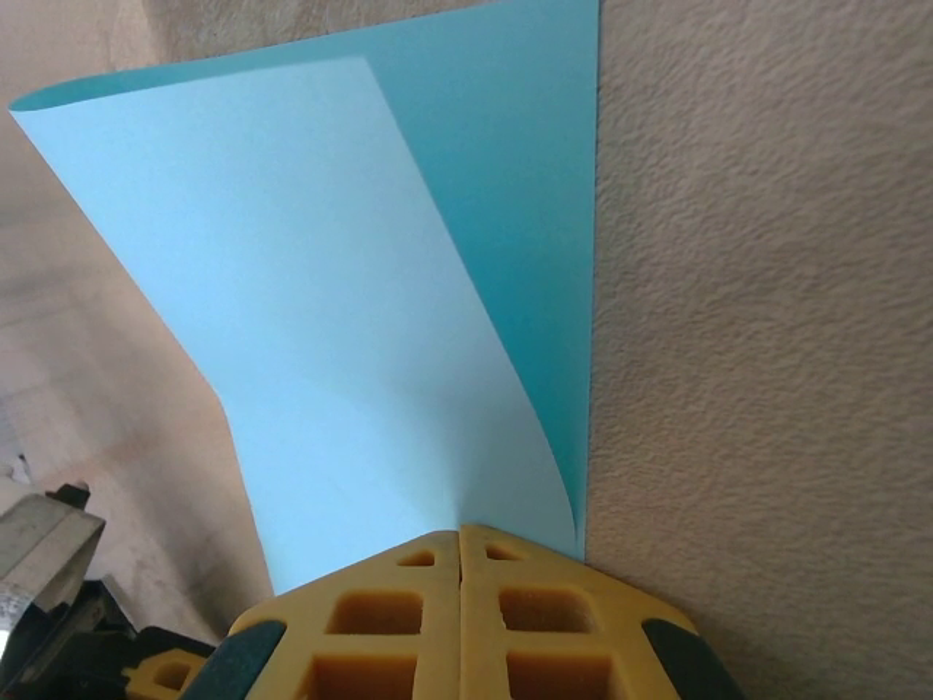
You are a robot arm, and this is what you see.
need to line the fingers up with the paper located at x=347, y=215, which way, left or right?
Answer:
left
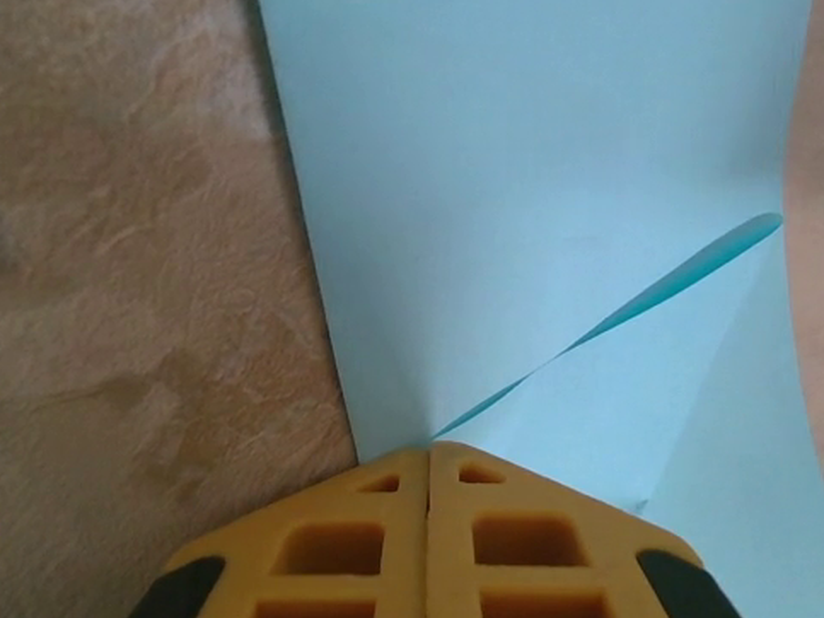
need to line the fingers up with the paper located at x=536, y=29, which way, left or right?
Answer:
right
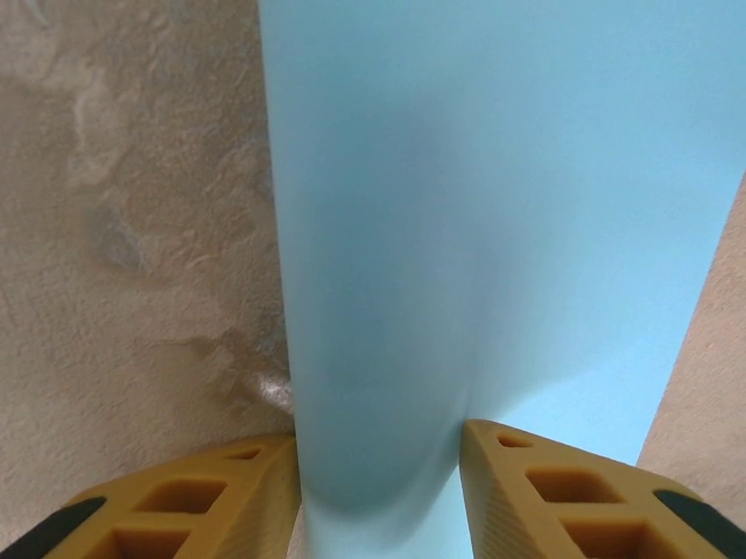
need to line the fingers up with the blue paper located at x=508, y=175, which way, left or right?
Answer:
right
